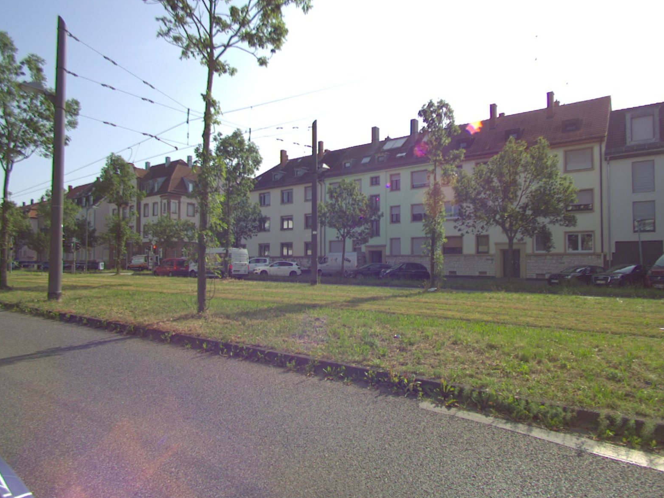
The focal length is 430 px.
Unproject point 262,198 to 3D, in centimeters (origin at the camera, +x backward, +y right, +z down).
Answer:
(-5364, -880, -620)

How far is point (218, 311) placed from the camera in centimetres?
951

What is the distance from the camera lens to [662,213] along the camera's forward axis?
29.6 meters

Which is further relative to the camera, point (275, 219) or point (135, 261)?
point (135, 261)

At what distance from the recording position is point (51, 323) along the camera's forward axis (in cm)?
978

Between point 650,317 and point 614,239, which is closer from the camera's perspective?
point 650,317

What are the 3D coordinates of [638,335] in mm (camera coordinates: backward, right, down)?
(-7110, 5054, 1385)

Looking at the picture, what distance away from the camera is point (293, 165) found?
5663 cm

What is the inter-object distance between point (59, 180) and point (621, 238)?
34.4m

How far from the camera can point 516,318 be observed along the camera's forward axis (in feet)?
30.1

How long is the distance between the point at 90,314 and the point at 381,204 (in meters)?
35.2

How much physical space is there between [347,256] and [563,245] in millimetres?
18516

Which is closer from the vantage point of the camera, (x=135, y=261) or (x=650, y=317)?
(x=650, y=317)

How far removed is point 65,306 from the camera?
38.6 ft

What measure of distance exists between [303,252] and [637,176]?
31611 millimetres

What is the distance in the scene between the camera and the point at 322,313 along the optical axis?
9.87 meters

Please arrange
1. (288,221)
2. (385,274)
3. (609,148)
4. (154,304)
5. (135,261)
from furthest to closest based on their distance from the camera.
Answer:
(135,261), (288,221), (609,148), (385,274), (154,304)

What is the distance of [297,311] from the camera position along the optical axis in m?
10.2

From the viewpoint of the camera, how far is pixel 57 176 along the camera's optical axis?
12685 mm

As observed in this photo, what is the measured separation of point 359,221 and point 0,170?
2288cm

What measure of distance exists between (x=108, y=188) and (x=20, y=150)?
14739 mm

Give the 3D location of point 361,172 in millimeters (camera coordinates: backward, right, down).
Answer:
(-44701, 3022, -7774)

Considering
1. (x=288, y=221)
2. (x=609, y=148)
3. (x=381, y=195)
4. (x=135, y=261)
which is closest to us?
(x=609, y=148)
